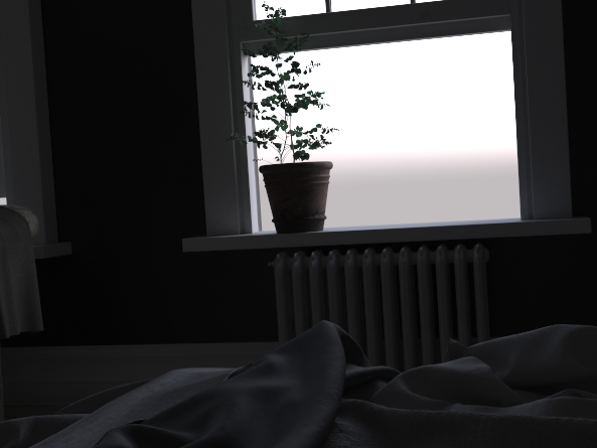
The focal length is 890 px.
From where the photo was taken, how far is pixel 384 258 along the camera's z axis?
4.19 m

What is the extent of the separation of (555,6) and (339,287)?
1.68 metres

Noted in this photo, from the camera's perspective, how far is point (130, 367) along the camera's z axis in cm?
495

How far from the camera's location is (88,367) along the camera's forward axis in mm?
5014

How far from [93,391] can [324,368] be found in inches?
140

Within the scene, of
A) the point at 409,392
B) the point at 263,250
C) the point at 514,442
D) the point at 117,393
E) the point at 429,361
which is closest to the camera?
the point at 514,442

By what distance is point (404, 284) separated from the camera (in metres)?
4.16

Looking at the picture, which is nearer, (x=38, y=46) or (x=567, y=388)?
(x=567, y=388)

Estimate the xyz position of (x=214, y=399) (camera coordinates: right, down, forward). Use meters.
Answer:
(-0.15, 0.31, 1.57)

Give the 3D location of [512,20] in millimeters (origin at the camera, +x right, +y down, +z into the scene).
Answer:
(1028, -974, 4247)

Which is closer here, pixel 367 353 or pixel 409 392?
pixel 409 392

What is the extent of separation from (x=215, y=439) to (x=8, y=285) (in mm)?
2619

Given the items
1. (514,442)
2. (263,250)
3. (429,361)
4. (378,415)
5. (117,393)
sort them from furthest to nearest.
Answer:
(263,250) → (429,361) → (117,393) → (378,415) → (514,442)

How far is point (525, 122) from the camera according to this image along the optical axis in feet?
14.0

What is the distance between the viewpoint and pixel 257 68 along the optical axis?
4.34 meters

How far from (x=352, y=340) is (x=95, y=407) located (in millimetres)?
606

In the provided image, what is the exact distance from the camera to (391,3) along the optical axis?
4.42 meters

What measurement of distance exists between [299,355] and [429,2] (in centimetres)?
293

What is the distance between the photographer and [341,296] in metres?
4.37

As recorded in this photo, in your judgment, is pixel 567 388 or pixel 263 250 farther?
pixel 263 250

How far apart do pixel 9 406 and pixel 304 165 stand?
2.27 meters

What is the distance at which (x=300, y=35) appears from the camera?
14.8ft

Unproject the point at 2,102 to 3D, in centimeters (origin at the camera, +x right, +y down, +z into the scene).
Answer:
(-163, -67, 497)
